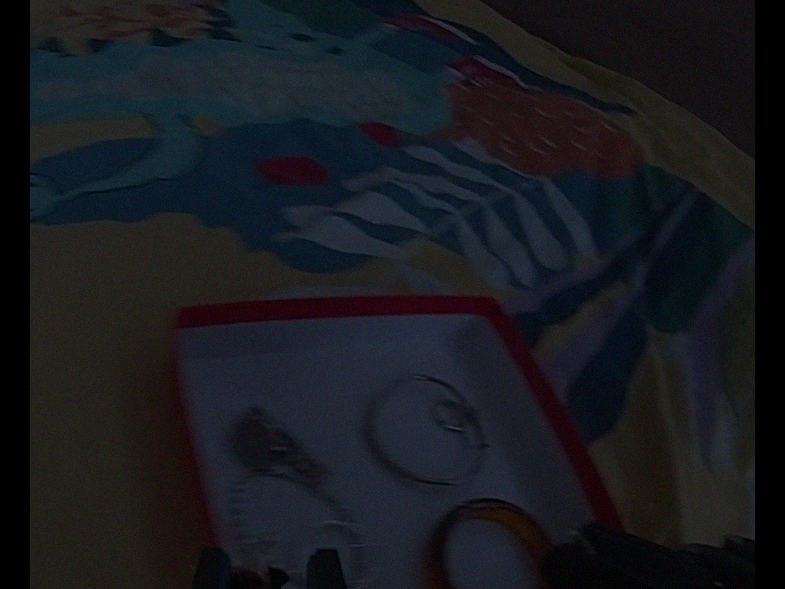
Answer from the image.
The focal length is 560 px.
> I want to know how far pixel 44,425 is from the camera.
22.5 cm
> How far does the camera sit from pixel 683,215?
53.5 cm
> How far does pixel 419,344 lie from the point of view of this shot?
35.1 cm
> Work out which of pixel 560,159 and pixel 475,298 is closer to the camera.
pixel 475,298
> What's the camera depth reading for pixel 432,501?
27.3 cm
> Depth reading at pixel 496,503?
27.4 cm
